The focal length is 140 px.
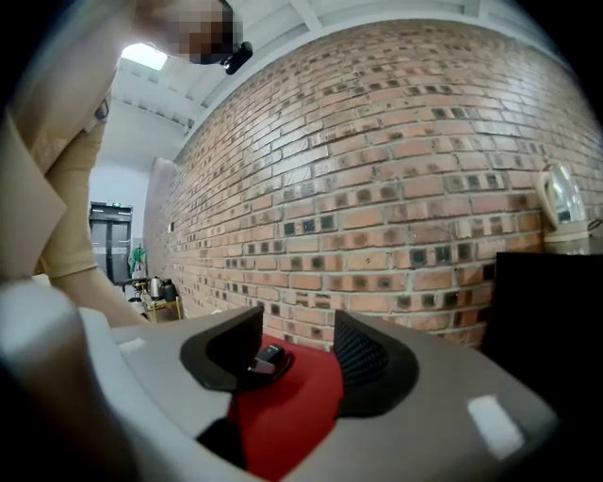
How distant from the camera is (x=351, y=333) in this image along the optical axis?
6.8 cm

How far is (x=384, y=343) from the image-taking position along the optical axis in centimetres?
4.7

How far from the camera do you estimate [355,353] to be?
0.205 feet

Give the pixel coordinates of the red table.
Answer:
(292,396)

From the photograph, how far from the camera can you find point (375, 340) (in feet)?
0.17

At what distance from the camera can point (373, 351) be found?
0.163ft

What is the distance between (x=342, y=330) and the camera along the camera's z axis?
79mm

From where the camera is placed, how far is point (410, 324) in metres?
0.33
